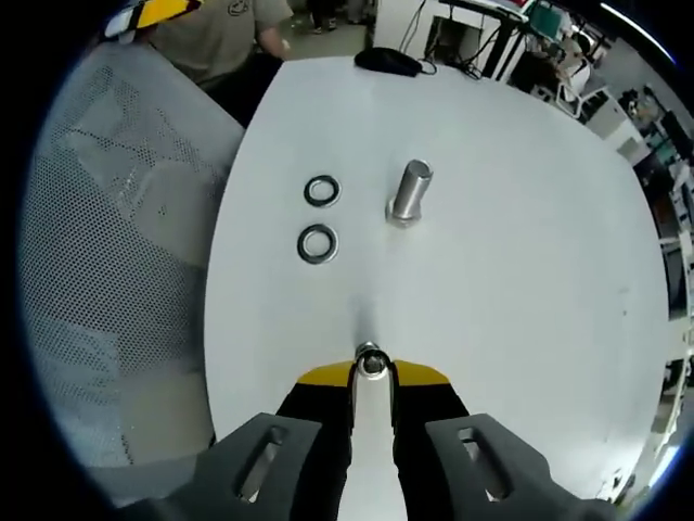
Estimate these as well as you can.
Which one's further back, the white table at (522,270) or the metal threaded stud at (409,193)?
The white table lies farther out.
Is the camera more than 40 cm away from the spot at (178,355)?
No
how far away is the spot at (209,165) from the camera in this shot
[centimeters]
The spot at (209,165) sits about 20.8 cm away.
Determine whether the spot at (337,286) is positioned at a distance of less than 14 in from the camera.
Yes
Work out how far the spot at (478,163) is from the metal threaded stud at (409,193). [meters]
My estimate is 0.144 m.
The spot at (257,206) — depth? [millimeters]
I'd say 205 mm.
